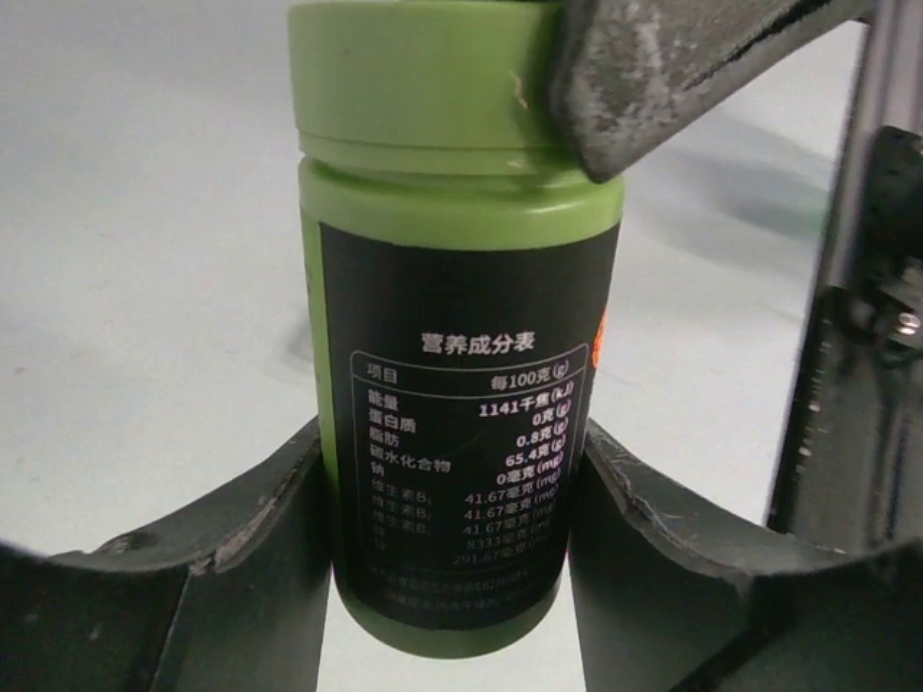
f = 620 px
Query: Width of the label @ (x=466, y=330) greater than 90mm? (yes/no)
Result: no
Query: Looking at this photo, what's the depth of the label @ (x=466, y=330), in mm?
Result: 87mm
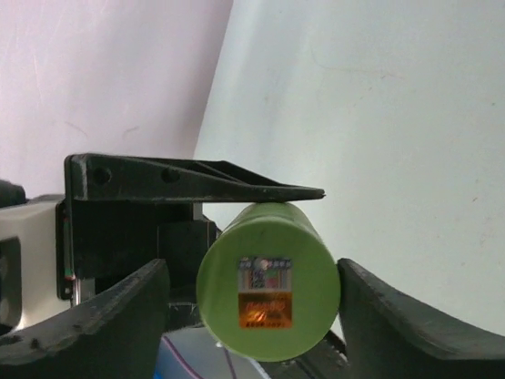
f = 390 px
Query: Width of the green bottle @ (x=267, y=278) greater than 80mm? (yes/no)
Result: no
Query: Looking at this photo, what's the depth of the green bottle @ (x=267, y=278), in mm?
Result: 133mm
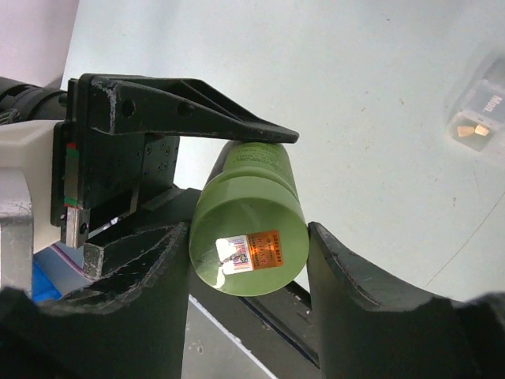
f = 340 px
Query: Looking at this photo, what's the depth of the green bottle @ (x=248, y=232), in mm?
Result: 128mm
